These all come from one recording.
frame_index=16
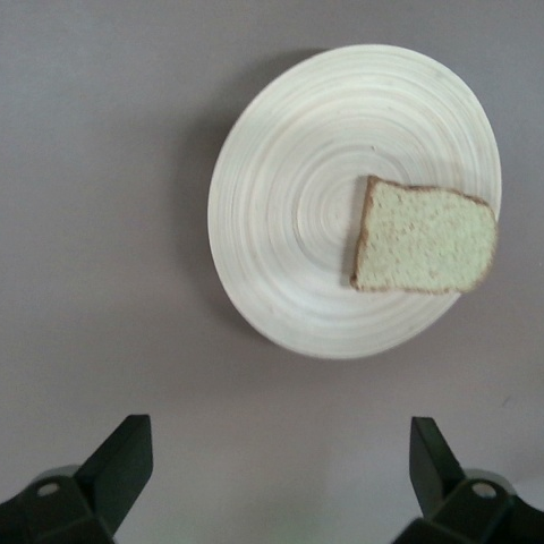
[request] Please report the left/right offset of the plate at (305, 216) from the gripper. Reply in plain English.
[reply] 0.3 inches right, approximately.
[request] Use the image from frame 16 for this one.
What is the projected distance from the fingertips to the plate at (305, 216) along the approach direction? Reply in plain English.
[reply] About 11.1 inches.
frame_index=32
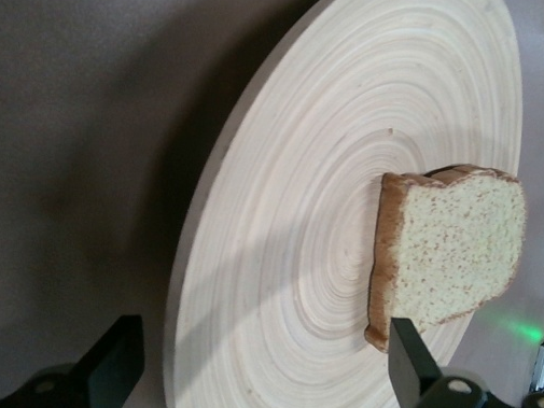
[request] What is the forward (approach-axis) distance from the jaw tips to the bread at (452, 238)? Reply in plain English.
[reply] Looks like 4.8 inches.
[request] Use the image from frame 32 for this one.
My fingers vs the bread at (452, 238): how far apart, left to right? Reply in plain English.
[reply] About 4.7 inches right, I think.
